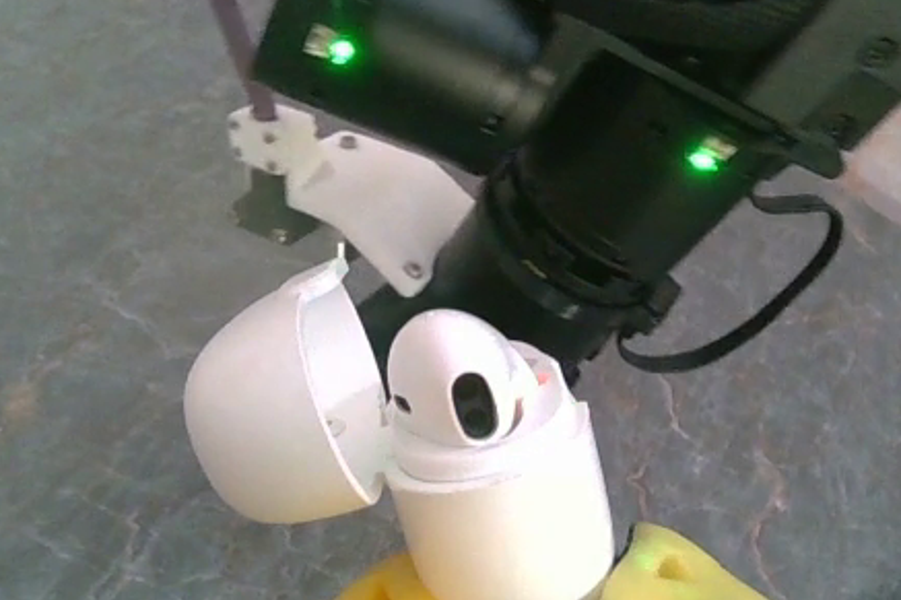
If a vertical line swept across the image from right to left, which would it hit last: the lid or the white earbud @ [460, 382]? the lid
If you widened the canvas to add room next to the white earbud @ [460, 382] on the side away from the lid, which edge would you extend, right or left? right
